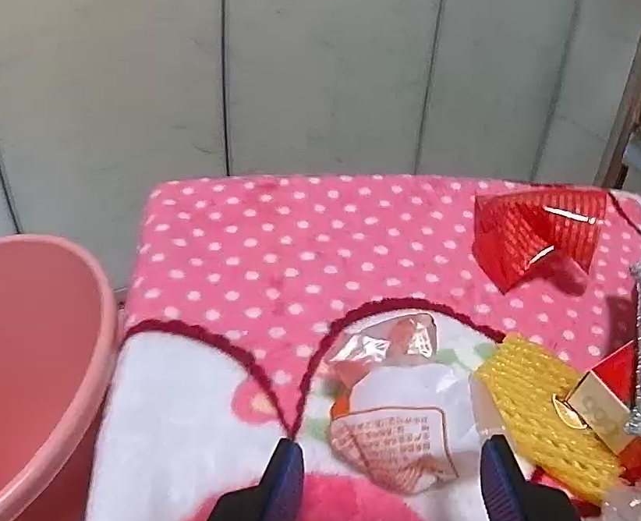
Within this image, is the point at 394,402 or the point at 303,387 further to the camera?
the point at 303,387

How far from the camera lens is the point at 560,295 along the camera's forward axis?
252mm

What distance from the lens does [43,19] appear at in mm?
560

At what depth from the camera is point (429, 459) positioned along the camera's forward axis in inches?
5.42

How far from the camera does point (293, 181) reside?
0.319 meters

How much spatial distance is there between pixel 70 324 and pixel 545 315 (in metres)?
0.293

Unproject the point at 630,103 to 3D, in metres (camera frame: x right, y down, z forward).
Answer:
(0.354, -0.202, 0.463)

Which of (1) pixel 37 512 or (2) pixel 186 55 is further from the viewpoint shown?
(2) pixel 186 55

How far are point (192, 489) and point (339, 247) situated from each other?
6.34 inches

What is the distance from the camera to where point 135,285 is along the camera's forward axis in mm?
243

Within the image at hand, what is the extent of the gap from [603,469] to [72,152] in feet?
2.623

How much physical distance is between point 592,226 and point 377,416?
159 mm

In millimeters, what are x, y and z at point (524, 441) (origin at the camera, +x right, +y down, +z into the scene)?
(79, 70, 166)

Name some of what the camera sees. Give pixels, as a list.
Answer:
- crinkled clear wrapper [391, 424]

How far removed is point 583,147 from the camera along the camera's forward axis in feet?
3.212

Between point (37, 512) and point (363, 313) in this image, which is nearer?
point (37, 512)

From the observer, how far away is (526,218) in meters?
0.246

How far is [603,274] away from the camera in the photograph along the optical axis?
272mm
